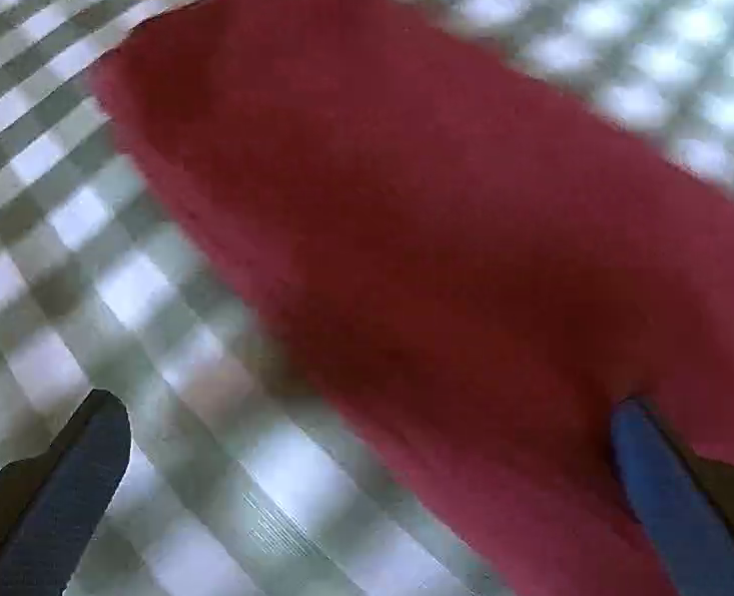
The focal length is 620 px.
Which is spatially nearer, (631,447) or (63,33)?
(631,447)

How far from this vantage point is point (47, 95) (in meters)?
0.169

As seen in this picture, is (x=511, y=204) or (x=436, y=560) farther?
(x=511, y=204)

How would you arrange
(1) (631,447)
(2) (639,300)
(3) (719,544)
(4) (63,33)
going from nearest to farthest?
(3) (719,544), (1) (631,447), (2) (639,300), (4) (63,33)

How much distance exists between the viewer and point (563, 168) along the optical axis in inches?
6.10

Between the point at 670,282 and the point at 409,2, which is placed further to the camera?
the point at 409,2

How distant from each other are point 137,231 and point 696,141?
0.165 m

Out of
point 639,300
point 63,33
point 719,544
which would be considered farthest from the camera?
point 63,33

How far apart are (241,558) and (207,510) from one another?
1.2 centimetres

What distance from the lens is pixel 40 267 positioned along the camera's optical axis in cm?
14.5

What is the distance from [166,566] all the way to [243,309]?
6.2 centimetres

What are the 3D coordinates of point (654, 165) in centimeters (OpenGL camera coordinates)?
(8.0, 3.5, -15.6)

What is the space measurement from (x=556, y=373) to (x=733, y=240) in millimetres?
68

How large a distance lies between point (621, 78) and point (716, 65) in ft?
0.141

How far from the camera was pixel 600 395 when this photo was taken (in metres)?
0.130

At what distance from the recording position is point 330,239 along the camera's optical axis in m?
0.146

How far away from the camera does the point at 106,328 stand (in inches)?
5.48

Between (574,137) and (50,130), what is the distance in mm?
153

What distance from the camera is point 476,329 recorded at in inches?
5.39

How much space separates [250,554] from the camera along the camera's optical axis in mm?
120

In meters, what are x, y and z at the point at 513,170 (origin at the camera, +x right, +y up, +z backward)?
(0.038, 0.032, -0.154)

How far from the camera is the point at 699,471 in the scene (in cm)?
8.4

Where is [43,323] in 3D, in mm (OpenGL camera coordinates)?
(-79, -8, -138)
